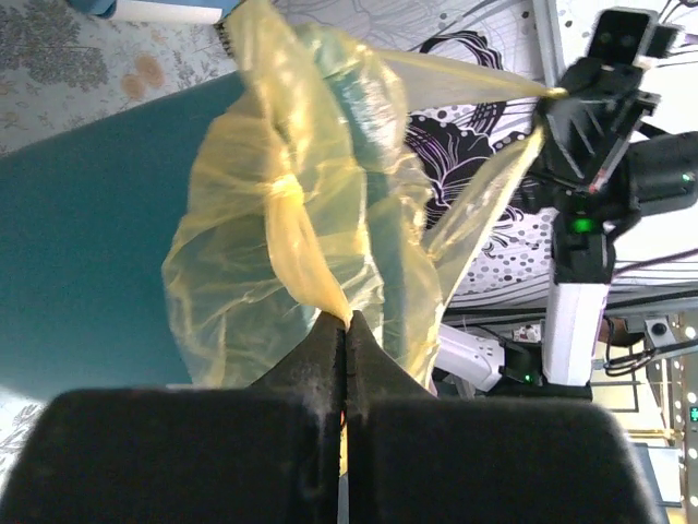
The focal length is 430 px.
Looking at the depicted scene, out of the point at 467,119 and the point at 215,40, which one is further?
the point at 467,119

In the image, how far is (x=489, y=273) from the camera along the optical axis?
2.958 feet

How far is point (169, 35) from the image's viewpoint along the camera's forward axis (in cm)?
55.2

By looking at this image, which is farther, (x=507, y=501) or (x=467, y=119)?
(x=467, y=119)

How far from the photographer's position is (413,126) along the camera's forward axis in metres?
0.79

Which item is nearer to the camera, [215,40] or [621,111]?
[621,111]

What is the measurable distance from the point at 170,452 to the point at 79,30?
0.55 metres

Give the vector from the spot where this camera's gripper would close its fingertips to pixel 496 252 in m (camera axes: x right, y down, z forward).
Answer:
(0.306, -0.049, 0.722)

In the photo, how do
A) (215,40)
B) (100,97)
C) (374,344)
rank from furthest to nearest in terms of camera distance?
1. (215,40)
2. (100,97)
3. (374,344)

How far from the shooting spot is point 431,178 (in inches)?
32.93

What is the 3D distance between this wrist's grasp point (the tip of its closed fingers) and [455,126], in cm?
70.7

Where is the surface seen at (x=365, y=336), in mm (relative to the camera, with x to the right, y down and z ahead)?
(4, 18, 111)

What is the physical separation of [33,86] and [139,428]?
48.6cm

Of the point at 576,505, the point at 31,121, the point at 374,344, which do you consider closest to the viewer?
the point at 576,505

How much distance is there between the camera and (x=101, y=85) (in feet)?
1.48

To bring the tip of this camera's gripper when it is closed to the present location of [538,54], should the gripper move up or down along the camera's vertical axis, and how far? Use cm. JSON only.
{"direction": "up", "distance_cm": 35.9}

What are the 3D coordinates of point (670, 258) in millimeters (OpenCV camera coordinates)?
(580, -19, 756)

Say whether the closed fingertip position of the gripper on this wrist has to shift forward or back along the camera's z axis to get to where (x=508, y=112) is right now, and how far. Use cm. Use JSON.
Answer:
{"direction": "forward", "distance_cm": 57.9}

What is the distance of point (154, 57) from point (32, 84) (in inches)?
6.74

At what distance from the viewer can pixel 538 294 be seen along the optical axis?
0.89 m

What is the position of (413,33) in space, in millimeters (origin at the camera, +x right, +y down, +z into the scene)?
(110, -400, 714)

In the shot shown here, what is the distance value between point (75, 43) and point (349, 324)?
487 millimetres

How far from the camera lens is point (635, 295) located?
2.683 ft

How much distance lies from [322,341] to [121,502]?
7.8 centimetres

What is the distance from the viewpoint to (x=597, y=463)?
0.103 feet

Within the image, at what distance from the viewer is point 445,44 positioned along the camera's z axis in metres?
0.71
